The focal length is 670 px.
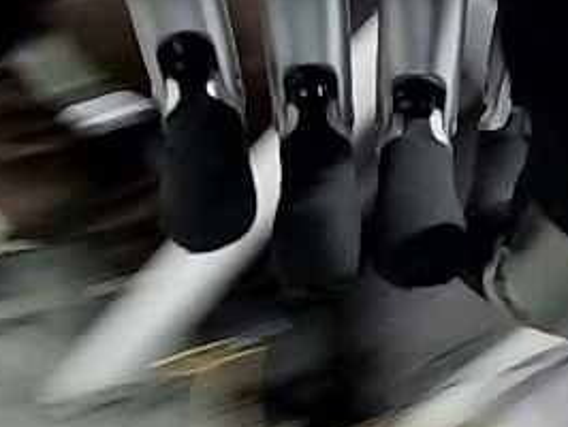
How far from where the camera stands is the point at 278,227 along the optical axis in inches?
4.82

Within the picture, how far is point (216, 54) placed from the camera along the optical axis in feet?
0.41

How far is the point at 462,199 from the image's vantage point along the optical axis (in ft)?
0.41

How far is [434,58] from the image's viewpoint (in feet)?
0.40

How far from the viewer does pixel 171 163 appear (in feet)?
0.40

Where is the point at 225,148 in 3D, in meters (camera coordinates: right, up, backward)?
(-0.010, 0.012, -0.124)

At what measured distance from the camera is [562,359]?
964mm

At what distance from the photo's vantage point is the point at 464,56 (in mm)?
137

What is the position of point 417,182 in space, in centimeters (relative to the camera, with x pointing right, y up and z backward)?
(2.5, 0.6, -12.1)

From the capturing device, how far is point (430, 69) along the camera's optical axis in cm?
12.4

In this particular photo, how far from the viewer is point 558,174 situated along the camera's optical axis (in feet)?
0.26

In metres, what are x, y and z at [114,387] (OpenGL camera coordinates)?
(-0.201, -0.211, -0.850)
